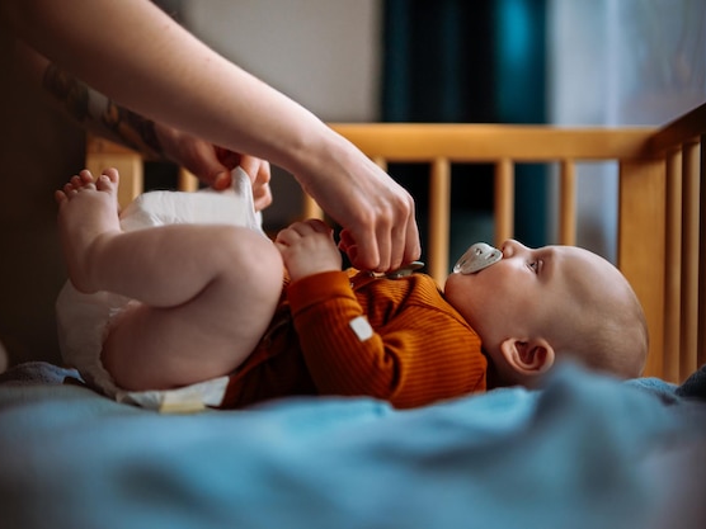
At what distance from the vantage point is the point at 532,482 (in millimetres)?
334

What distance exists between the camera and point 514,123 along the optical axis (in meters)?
1.08

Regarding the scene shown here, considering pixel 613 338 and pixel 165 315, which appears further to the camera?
pixel 613 338

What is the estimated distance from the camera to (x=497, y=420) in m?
0.40

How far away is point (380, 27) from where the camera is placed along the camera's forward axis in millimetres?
892

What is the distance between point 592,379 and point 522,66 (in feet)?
2.54

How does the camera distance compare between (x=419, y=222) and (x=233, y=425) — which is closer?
(x=233, y=425)

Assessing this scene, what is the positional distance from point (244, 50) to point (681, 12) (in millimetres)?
519

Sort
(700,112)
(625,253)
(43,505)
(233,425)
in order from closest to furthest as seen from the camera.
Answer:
(43,505) < (233,425) < (700,112) < (625,253)

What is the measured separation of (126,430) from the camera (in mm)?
373

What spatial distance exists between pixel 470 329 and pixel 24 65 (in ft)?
1.35

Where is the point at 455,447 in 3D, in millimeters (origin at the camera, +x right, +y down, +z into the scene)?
(52, 93, 363)

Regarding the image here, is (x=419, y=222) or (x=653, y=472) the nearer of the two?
(x=653, y=472)

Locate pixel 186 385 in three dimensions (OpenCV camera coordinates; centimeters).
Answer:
(-13, 9, 54)

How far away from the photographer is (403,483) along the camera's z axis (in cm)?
34

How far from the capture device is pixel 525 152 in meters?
1.07

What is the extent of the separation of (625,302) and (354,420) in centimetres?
34

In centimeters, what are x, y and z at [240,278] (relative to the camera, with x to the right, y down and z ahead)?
(-8, 1, 51)

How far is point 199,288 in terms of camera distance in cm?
51

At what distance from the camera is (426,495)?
1.11 feet

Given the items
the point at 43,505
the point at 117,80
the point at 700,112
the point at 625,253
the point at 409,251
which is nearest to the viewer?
the point at 43,505

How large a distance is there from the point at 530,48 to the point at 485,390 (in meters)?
0.59

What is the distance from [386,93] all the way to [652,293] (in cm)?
45
